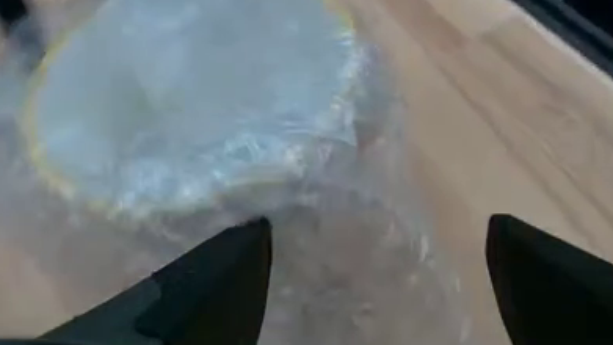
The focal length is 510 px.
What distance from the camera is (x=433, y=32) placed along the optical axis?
0.262 meters

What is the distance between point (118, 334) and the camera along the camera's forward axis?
6.0 centimetres

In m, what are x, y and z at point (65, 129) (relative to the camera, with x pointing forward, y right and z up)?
(0.125, -0.058, 0.010)

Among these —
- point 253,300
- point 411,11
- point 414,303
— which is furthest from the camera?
point 411,11

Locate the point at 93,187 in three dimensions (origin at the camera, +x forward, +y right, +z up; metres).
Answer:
(0.114, -0.046, -0.003)

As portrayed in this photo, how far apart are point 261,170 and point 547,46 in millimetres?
195

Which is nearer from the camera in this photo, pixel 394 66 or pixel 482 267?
pixel 482 267

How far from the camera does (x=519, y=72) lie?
23.6cm

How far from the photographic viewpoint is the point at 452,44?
25.4cm

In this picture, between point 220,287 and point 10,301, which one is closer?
point 220,287

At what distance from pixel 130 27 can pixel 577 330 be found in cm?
12.9

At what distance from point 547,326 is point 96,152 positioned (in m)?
0.101

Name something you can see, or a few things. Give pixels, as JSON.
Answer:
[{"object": "bubble wrap", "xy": [359, 278]}]

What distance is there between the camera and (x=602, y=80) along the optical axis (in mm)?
224

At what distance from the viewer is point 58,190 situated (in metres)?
0.116

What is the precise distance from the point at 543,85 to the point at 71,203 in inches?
8.03

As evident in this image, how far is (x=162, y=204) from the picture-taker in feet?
0.358

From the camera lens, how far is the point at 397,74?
0.820 feet
